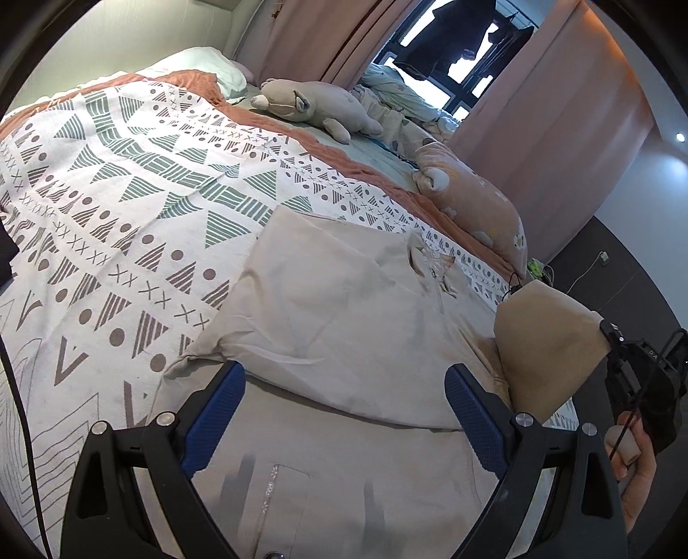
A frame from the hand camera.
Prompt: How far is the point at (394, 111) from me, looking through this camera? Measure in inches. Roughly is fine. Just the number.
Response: 47

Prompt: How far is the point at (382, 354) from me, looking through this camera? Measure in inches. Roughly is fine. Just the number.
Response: 12

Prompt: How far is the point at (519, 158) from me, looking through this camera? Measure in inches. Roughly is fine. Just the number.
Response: 44

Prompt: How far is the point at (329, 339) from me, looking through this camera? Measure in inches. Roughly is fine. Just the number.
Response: 11

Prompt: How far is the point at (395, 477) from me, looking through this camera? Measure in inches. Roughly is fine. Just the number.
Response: 8

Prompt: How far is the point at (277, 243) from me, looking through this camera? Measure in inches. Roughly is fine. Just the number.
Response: 13

